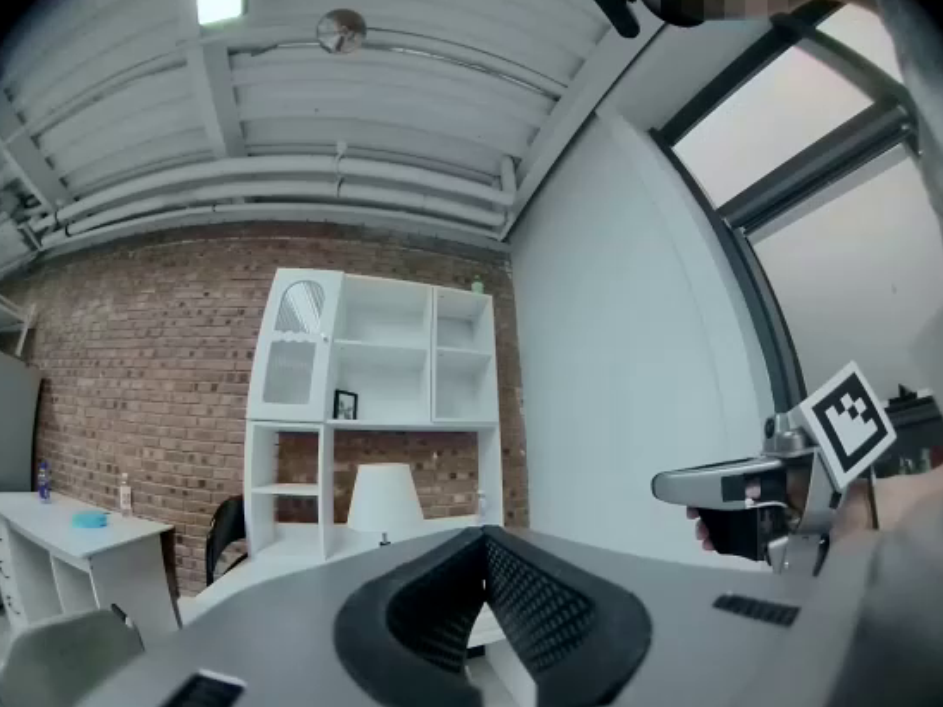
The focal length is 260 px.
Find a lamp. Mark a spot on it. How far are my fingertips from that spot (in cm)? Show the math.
Where the fingertips would meet: pixel (492, 512), depth ≈ 11.0 cm
Lamp: pixel (382, 503), depth ≈ 61.7 cm
Ahead = object depth - fingertip depth = 61.7 - 11.0 = 50.7 cm
Right of the fingertips ≈ -24.3 cm
Down from the fingertips ≈ 22.9 cm
Total distance = √(ahead² + right² + down²) = √(50.7² + (-24.3)² + 22.9²) = 60.7 cm
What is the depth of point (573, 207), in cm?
112.0
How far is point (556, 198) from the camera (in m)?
1.239
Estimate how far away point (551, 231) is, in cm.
129.9
